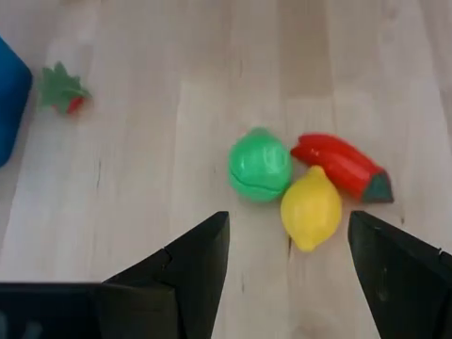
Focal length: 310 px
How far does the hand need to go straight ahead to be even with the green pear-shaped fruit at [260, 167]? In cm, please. 10.0 cm
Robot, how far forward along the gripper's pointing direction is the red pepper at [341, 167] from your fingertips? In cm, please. 11.8 cm
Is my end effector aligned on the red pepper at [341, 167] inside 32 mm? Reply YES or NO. NO
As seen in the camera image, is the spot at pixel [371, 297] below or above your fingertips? below
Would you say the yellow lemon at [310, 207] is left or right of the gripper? right
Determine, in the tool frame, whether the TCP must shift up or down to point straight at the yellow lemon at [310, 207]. down
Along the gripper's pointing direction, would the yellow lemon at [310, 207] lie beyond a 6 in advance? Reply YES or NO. NO
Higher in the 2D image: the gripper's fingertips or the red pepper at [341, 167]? the red pepper at [341, 167]
